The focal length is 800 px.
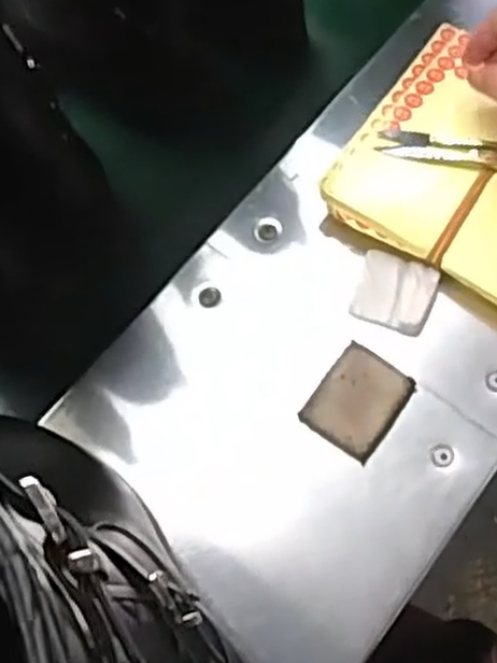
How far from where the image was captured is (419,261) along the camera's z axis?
51.5 cm

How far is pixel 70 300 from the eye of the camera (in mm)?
542

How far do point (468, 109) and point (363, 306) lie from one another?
0.518 feet

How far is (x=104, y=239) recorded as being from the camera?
569 mm

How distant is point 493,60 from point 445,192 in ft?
0.292

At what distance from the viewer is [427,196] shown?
20.43 inches

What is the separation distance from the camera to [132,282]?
0.595 metres

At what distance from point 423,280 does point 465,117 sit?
0.394 ft

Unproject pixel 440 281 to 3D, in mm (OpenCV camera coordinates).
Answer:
(128, -32, 519)

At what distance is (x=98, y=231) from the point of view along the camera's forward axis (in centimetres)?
56.3

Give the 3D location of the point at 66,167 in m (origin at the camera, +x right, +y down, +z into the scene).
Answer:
(-0.108, -0.098, 0.523)

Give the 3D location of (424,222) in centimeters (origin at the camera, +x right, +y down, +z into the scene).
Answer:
(11.6, -7.0, 51.4)

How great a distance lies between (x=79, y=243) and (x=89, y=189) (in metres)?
0.037

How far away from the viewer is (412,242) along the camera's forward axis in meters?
0.512

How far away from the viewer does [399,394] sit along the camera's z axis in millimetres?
481

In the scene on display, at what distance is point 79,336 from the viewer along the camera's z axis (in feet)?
1.816
